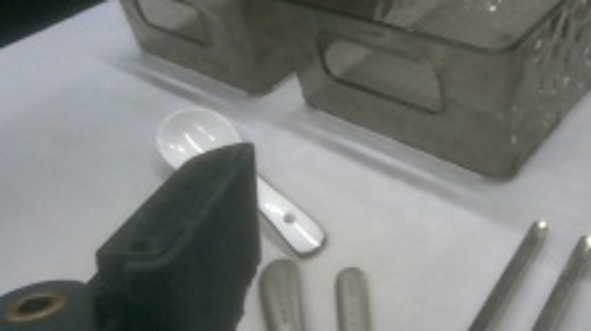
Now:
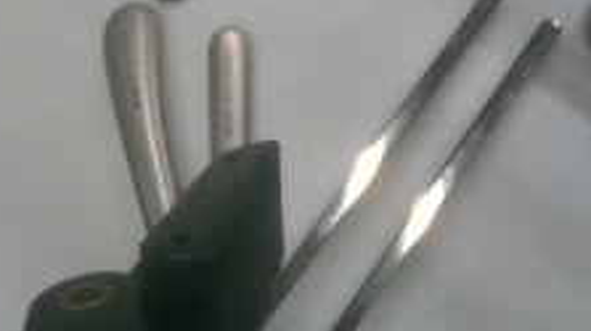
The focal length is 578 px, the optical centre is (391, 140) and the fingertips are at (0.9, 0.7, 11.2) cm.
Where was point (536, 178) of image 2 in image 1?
out of view
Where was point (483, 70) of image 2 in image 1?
[542, 277]
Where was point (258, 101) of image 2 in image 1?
[374, 316]
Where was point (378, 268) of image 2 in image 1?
out of view
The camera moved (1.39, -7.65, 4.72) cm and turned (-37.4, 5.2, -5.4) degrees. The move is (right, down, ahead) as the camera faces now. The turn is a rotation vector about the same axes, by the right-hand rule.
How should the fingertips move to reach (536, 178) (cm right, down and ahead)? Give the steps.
In image 1: out of view, so can't triangulate
Estimated depth ≈ 17.8 cm
Right of the camera = (x - centre x) * depth / focal length = (536 - 391) * 17.8 / 578 = 4.5 cm
Down from the camera = (y - centre y) * depth / focal length = (178 - 140) * 17.8 / 578 = 1.2 cm
From the fingertips = (right, down, depth) - fingertips = (4.5, 1.2, 17.8) - (0.9, 0.7, 11.2) = (3.6, 0.5, 6.6) cm
Between the fingers? no
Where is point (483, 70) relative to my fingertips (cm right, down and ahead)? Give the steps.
In image 1: (542, 277)
Lens distortion: small
Corrected for the turn = (542, 277) rotated by (37.4, -5.2, 5.4) degrees = (497, -104)
Disparity in y = -104 - 70 = -174 px
Pixels from centre = -104 - 140 = -244 px
Depth = (focal length * move down - pixels from centre * move ahead) / disparity = (578 * (-7.65) - (-244) * 4.72) / (-174) = (-4421.7 - (-1151.68)) / (-174) = -3270.02 / (-174) = 18.8 cm
Right of the camera = (x - centre x) * depth / focal length = (483 - 391) * 18.8 / 578 = 3.0 cm
Down from the camera = (y - centre y) * depth / focal length = (70 - 140) * 18.8 / 578 = -2.3 cm
From the fingertips = (right, down, depth) - fingertips = (3.0, -2.3, 18.8) - (0.9, 0.7, 11.2) = (2.1, -3.0, 7.6) cm
Between the fingers? no
